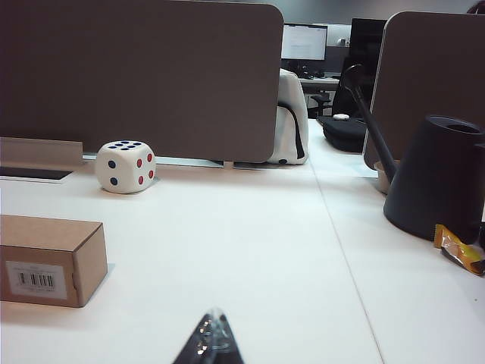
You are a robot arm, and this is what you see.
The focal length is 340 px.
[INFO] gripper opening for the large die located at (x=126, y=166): 109 mm.
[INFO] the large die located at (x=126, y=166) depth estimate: 611 mm.
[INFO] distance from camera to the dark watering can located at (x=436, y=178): 516 mm.
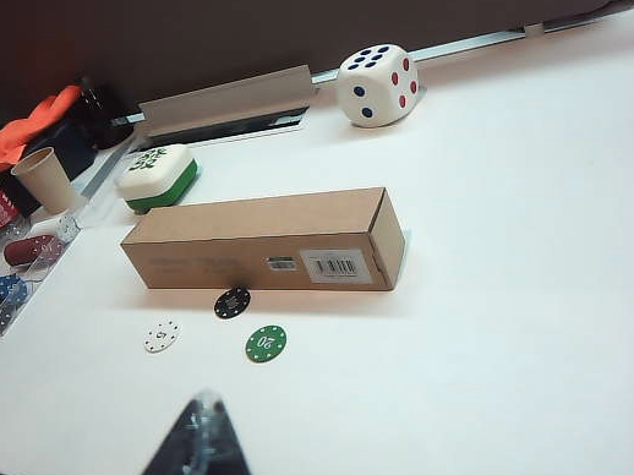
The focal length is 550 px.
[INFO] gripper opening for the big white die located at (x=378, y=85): 110 mm.
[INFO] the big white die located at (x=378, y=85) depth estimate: 692 mm.
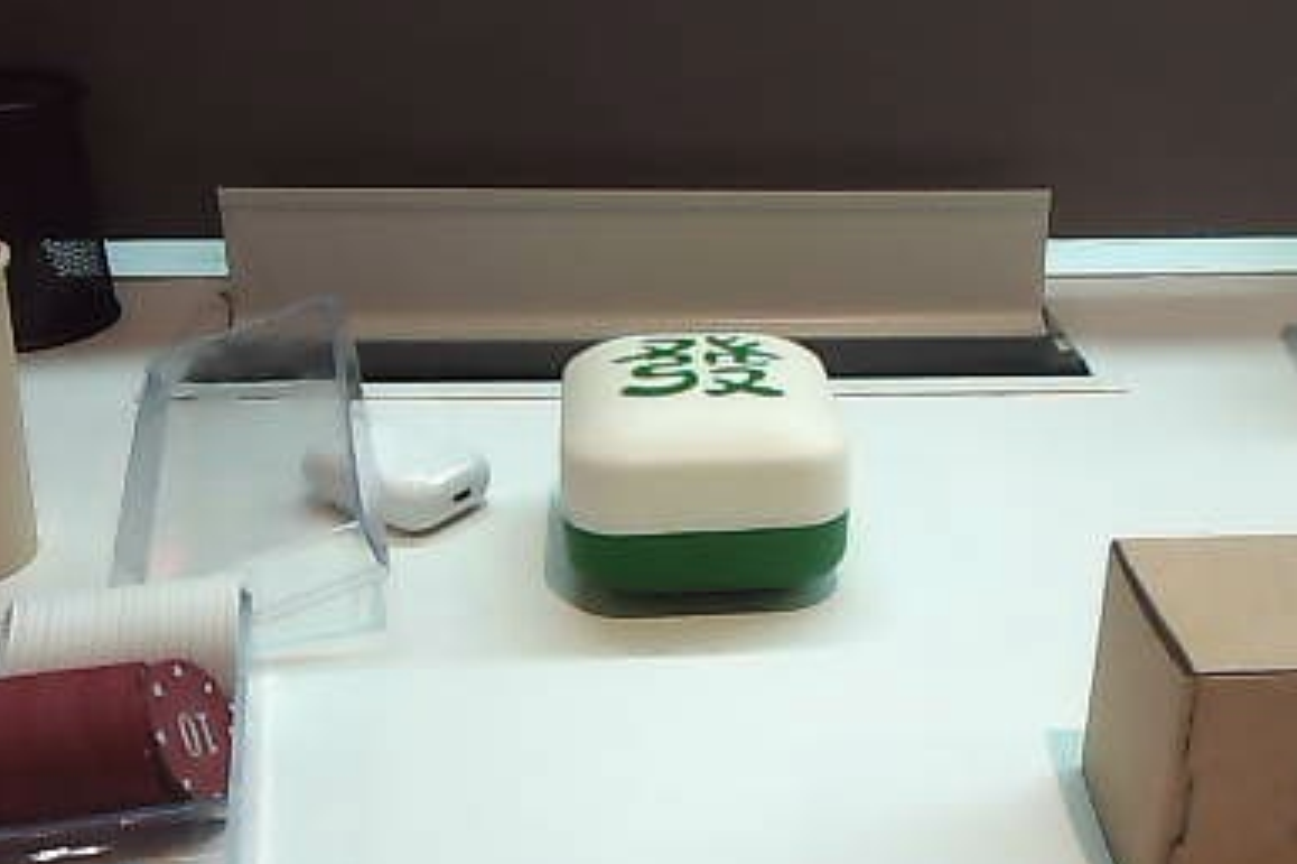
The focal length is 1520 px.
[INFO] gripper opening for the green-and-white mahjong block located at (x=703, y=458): 84 mm.
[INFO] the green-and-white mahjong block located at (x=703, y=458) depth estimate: 434 mm.
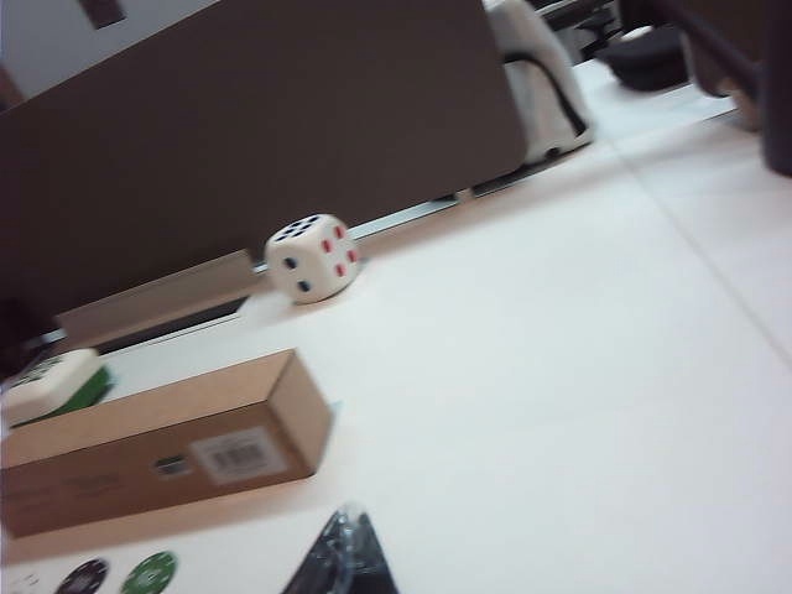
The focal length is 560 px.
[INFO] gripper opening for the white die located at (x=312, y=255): 112 mm.
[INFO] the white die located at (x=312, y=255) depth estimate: 631 mm.
